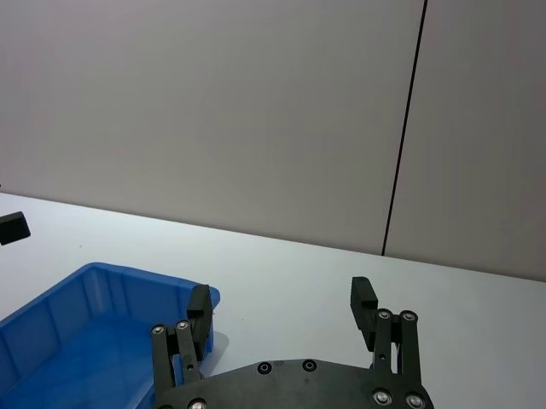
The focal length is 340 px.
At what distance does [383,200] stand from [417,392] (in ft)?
1.52

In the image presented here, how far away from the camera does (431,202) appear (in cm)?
51.0

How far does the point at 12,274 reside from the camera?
1.640ft

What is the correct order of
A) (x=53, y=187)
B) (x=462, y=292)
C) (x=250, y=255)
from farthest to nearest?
(x=53, y=187)
(x=250, y=255)
(x=462, y=292)

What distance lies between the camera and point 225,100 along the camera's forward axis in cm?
55.9

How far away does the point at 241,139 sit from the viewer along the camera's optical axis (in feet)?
1.89

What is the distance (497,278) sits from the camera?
19.49 inches

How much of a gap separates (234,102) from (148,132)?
7.24 inches

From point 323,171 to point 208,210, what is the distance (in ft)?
0.79

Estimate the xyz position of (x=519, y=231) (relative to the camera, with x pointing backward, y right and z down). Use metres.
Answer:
(-0.482, 0.358, 0.038)

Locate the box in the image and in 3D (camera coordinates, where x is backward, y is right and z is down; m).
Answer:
[84,324], at (-0.395, -0.221, 0.142)

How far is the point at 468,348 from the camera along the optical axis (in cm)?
38.1

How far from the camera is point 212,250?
1.877ft

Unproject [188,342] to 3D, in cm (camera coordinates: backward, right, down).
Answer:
(-13.0, -3.2, 5.4)

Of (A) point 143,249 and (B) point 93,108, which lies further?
(B) point 93,108

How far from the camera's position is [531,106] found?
42.4 cm

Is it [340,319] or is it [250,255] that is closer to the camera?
[340,319]

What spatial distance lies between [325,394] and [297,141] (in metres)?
0.48
